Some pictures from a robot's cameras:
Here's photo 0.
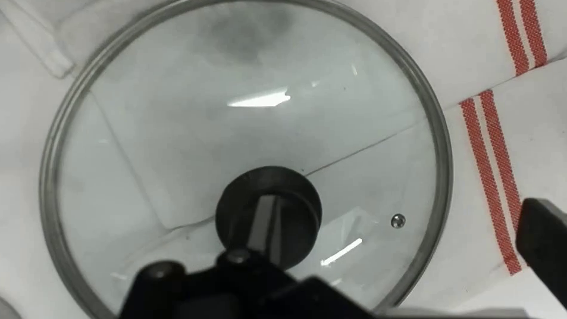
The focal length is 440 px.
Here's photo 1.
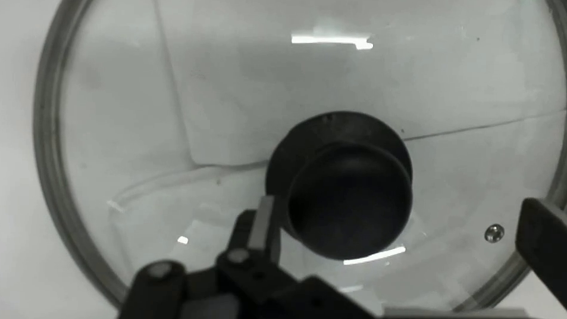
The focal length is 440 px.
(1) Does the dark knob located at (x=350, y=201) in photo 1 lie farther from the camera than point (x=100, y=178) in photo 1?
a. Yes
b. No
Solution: b.
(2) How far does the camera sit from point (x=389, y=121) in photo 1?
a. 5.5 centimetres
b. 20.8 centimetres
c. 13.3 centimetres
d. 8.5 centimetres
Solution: b.
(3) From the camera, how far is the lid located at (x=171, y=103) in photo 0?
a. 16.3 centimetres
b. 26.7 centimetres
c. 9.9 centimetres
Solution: b.
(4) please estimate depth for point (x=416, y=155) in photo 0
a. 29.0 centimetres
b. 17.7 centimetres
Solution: a.
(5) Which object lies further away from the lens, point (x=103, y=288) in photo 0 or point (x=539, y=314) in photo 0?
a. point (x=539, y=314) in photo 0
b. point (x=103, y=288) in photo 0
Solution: a.
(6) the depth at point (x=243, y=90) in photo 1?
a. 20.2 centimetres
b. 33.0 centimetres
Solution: a.
